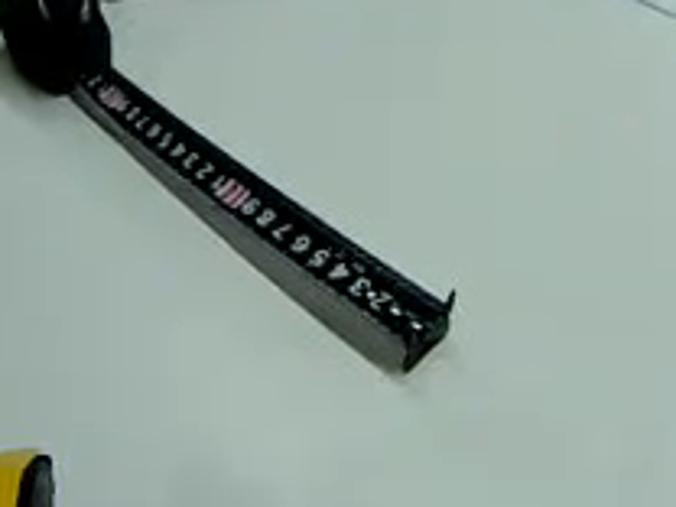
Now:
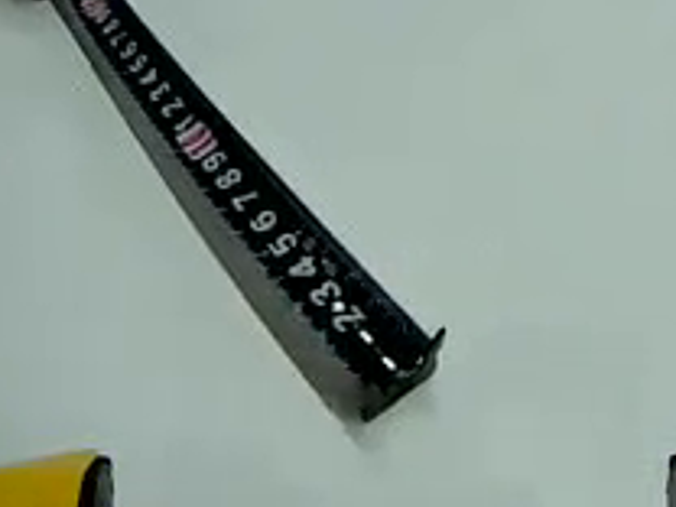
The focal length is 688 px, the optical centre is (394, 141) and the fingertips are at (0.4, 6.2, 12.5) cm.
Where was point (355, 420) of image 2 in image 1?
[398, 399]
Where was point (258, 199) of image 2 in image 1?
[293, 229]
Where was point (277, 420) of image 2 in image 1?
[326, 422]
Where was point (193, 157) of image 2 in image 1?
[233, 206]
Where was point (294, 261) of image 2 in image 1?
[331, 267]
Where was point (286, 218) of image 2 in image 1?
[318, 239]
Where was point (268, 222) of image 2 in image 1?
[304, 244]
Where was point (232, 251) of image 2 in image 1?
[284, 272]
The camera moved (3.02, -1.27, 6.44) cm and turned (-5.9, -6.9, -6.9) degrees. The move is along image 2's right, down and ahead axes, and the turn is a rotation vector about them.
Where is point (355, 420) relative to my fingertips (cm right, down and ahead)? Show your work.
Match in image 1: (398, 399)
Lens distortion: significant, but it mostly cancels in the depth
Without the rotation = (398, 399) rotated by (5.9, 6.9, 6.9) degrees = (454, 326)
Shift in x = 454 − 355 = 99 px
Pixels from centre = 454 − 394 = 60 px
Depth = (focal length × move right − pixels from centre × move ahead) / shift = (688 × 3.02 − 60 × 6.44) / 99 = (2077.76 − 386.4) / 99 = 1691.36 / 99 = 17.1 cm
Right of the camera ≈ -1.0 cm
Down from the camera ≈ 7.4 cm
From the fingertips = (right, down, depth) − fingertips = (-1.0, 7.4, 17.1) − (0.4, 6.2, 12.5) = (-1.4, 1.2, 4.6) cm
If I closed now, would that point be between the fingertips? no
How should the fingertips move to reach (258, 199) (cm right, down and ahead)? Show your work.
Match in image 1: (293, 229)
Lens distortion: small
Without the rotation = (293, 229) rotated by (5.9, 6.9, 6.9) degrees = (371, 150)
Shift in x = 371 − 258 = 113 px
Pixels from centre = 371 − 394 = -23 px
Depth = (focal length × move right − pixels from centre × move ahead) / shift = (688 × 3.02 − (-23) × 6.44) / 113 = (2077.76 − (-148.12)) / 113 = 2225.88 / 113 = 19.7 cm
Right of the camera = (x − centre x) × depth / focal length = (258 − 394) × 19.7 / 688 = -3.9 cm
Down from the camera = (y − centre y) × depth / focal length = (199 − 141) × 19.7 / 688 = 1.7 cm
From the fingertips = (right, down, depth) − fingertips = (-3.9, 1.7, 19.7) − (0.4, 6.2, 12.5) = (-4.3, -4.5, 7.2) cm
If I closed now, would that point be between the fingertips? no
